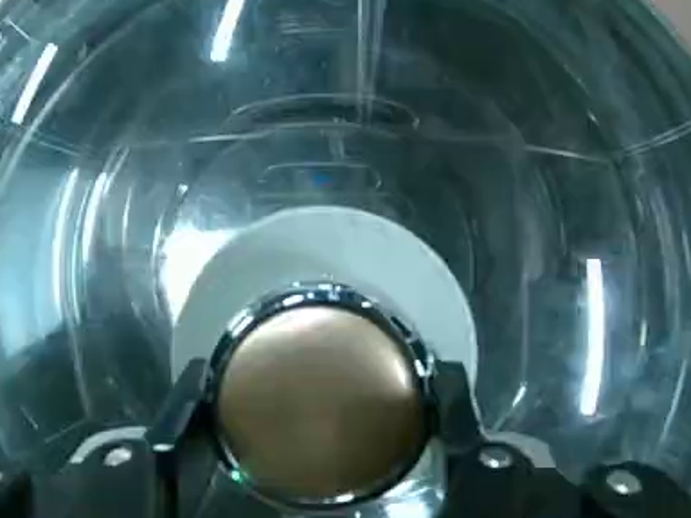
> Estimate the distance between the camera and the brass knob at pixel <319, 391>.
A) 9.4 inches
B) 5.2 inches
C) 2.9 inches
B) 5.2 inches
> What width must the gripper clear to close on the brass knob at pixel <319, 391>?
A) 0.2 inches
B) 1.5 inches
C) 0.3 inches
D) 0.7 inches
B) 1.5 inches
